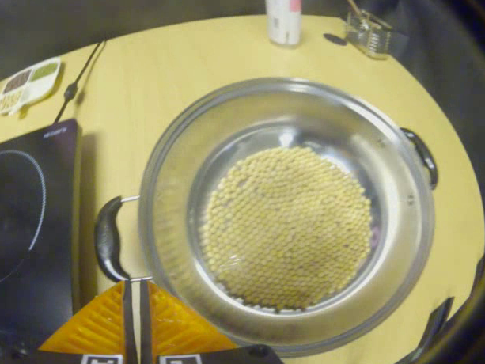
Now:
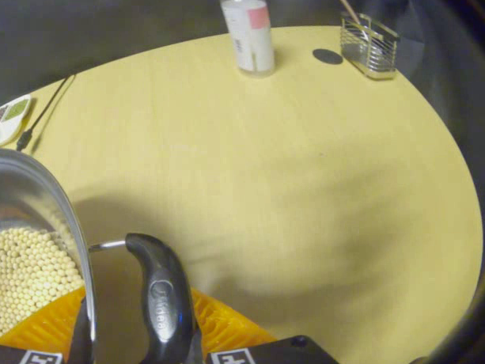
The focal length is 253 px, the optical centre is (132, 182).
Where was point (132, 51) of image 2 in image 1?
[164, 23]
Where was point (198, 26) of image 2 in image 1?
[227, 7]
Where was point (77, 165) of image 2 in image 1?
[141, 112]
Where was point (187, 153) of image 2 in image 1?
hidden
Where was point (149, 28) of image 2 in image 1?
[184, 3]
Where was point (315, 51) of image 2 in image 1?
[324, 35]
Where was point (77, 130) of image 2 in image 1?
[130, 84]
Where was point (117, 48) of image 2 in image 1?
[150, 19]
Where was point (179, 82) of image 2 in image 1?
[222, 49]
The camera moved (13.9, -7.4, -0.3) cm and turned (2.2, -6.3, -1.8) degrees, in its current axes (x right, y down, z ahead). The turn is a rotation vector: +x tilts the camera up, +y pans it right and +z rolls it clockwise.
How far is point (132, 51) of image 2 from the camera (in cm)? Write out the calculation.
Match in image 1: (164, 23)
Lens distortion: too large to triangulate
Depth ≈ 48.6 cm
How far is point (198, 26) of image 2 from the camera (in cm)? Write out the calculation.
Match in image 1: (227, 7)
Lens distortion: too large to triangulate
Depth ≈ 41.0 cm
